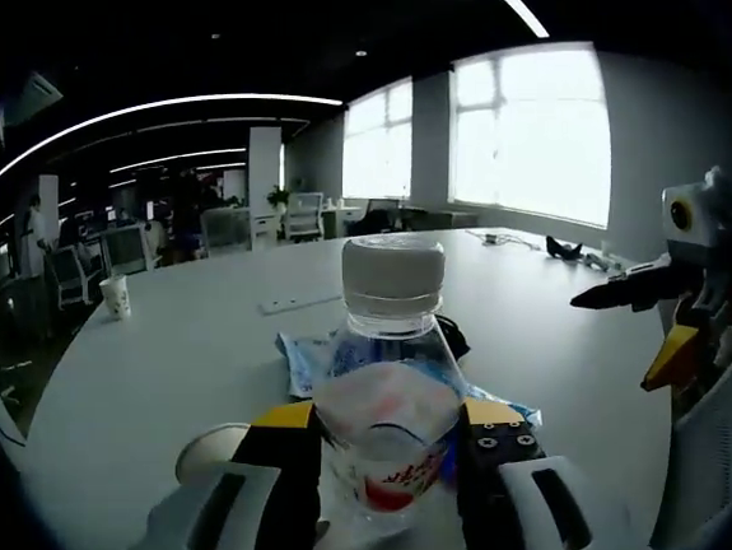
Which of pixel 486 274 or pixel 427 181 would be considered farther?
pixel 427 181

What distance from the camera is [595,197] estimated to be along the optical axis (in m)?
1.545

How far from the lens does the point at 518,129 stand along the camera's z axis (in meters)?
1.987

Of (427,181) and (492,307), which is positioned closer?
(492,307)

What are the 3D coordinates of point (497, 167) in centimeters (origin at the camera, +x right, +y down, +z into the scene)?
(128.2, -108.5, 229.9)

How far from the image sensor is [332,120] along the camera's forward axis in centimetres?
448.0

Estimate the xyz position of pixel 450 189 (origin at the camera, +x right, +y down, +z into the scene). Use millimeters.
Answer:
(917, -957, 2775)

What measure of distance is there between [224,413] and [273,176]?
569.3 centimetres

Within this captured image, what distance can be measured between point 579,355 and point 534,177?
2334mm

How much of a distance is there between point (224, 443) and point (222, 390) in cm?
15.2

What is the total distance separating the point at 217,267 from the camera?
730mm

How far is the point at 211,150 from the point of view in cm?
481.0

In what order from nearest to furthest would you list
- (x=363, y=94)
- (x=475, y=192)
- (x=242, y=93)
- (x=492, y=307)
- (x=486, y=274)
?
(x=492, y=307) < (x=486, y=274) < (x=475, y=192) < (x=242, y=93) < (x=363, y=94)

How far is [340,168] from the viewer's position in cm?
449.5

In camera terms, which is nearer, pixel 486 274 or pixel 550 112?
pixel 486 274

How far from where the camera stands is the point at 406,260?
0.233 feet

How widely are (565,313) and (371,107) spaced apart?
166.75 inches

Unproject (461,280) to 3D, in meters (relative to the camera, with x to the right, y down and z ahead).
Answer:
(0.225, 0.012, 0.609)

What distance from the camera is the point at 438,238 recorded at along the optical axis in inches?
45.80

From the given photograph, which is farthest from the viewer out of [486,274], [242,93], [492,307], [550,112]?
[242,93]

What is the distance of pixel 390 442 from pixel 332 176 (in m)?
5.048

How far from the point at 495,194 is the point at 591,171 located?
102.8cm

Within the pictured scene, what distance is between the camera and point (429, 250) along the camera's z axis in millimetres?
73
